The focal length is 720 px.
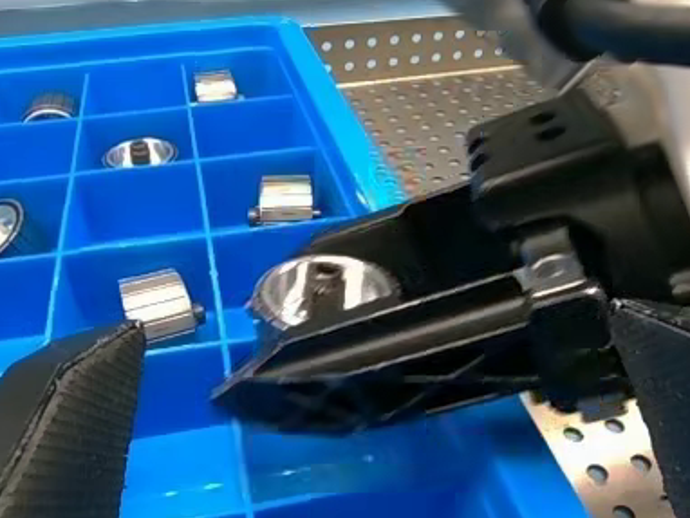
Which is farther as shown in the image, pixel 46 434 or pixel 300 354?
pixel 300 354

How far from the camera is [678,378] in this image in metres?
0.09

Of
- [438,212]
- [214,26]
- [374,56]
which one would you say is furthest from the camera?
[374,56]

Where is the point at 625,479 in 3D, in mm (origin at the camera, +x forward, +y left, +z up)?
(260, -99, -78)

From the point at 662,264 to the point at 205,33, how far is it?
0.35 m

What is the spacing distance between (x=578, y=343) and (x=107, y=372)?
8.0 centimetres

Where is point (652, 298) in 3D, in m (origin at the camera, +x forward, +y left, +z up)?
(0.132, -0.055, -0.007)

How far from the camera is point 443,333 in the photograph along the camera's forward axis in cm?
13.6

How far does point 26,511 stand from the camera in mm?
66

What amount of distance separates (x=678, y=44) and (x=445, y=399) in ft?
0.26

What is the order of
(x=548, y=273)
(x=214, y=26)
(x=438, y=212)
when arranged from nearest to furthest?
(x=548, y=273), (x=438, y=212), (x=214, y=26)

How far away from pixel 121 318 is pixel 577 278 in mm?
203

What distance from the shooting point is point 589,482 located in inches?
10.16

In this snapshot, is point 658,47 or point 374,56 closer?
point 658,47

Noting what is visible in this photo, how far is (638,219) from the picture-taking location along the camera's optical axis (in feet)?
0.43

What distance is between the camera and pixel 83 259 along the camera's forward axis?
0.26m

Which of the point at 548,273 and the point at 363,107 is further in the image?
the point at 363,107

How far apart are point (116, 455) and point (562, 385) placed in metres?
0.08

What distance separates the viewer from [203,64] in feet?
1.39

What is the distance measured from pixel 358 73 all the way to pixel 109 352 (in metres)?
0.47

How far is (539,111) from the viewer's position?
159mm

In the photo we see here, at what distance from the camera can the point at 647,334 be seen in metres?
0.10

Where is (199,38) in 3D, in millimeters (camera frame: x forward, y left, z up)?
(420, 86, 131)
